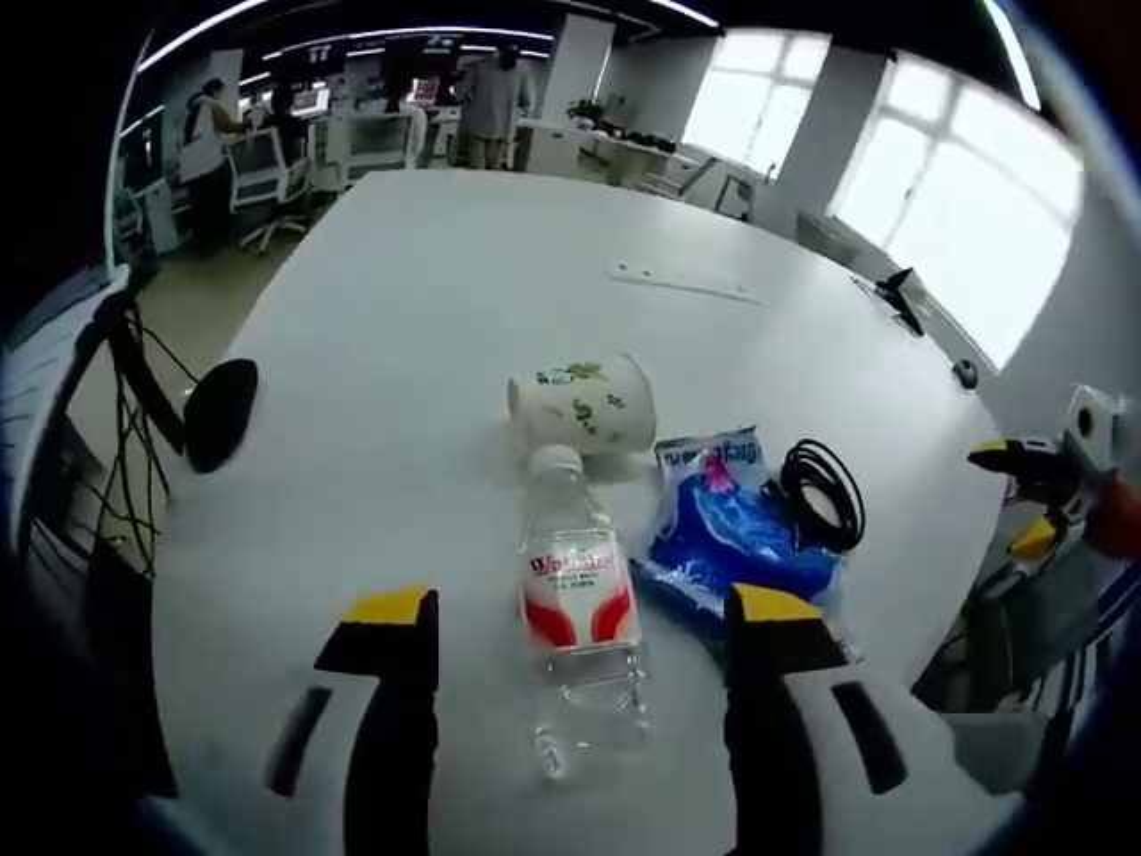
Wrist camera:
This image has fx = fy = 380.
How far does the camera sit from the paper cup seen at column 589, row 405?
22.3 cm
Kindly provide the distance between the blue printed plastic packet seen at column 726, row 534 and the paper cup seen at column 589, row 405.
11.2 cm
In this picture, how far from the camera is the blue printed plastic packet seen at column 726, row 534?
20.5 cm
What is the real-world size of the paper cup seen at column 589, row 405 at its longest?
8.5 cm
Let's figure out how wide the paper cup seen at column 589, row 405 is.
5.8 cm
